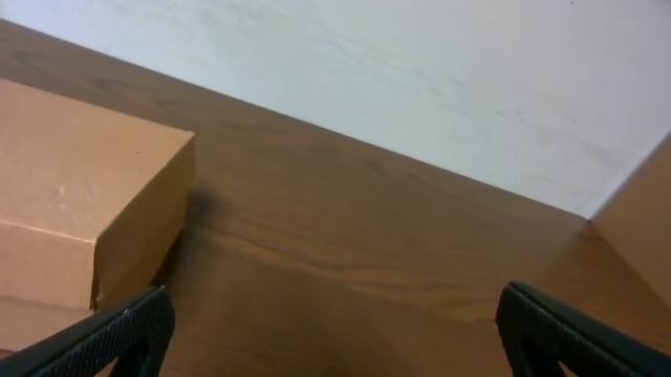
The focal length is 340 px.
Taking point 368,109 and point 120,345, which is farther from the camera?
point 368,109

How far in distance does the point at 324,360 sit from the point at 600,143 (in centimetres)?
62.8

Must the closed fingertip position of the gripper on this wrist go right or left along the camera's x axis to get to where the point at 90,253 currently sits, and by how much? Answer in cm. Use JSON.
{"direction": "left", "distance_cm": 10.5}

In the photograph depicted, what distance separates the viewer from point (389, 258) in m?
0.376

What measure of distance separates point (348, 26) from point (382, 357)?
0.464m

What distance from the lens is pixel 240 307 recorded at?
0.268m

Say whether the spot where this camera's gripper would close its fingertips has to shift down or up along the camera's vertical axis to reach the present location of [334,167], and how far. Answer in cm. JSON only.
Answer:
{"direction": "up", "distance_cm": 6.5}

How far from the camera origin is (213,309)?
0.848 ft

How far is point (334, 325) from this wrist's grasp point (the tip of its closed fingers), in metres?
0.205

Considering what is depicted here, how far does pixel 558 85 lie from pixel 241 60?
0.523 m

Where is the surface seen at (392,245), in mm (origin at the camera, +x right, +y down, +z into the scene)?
(70, 68, 396)

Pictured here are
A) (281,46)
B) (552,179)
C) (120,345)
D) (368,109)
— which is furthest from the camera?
(552,179)

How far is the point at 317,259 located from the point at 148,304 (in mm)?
259

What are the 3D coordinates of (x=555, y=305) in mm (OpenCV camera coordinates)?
(49, 26, 75)

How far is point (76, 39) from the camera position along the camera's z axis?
0.561 metres

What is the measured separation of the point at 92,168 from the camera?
0.187 m

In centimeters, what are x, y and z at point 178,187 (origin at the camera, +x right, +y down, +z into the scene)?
(-11.3, 0.1, 24.9)

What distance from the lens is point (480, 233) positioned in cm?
49.0

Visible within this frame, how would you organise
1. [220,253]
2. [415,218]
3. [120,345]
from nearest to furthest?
[120,345] < [220,253] < [415,218]

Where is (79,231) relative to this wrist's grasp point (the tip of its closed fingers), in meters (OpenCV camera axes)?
(-0.111, -0.015, 0.053)

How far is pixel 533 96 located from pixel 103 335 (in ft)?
2.141

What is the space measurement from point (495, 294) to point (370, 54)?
0.393m

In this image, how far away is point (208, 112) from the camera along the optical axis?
1.699 ft

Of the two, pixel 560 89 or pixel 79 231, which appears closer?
pixel 79 231

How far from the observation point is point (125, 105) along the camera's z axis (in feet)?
1.496

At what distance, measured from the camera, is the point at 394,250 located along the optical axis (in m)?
0.390

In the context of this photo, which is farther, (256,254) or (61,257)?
(256,254)
